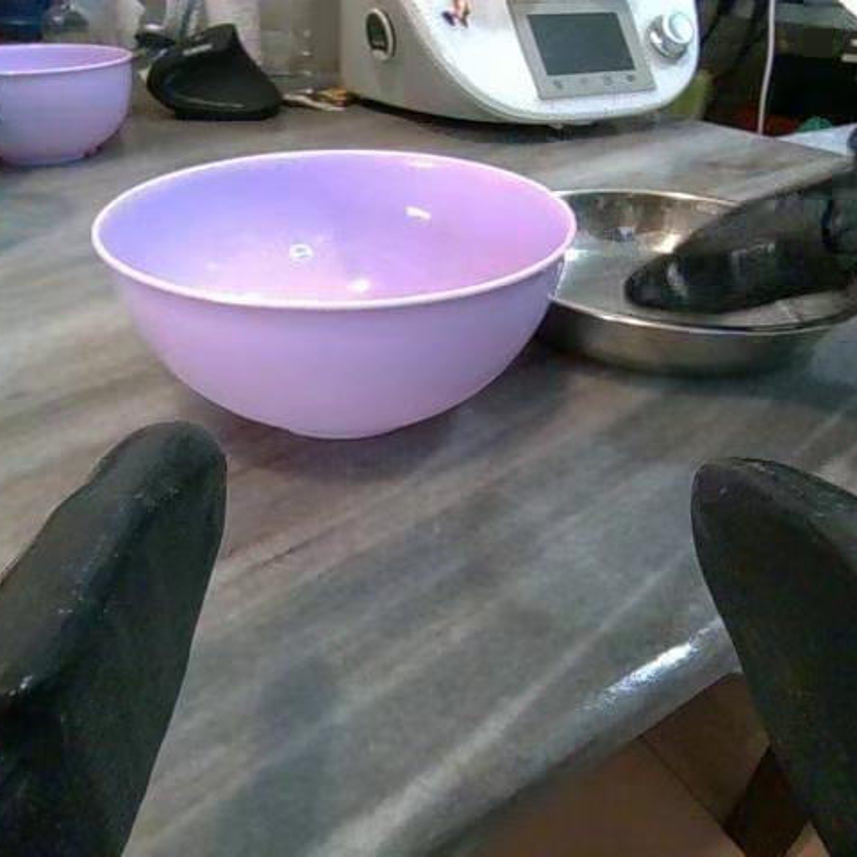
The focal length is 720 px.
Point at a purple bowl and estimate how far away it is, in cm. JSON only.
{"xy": [341, 279], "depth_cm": 27.4}
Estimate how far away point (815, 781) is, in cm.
7.4
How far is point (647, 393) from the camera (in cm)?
25.8
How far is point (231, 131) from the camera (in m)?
0.592
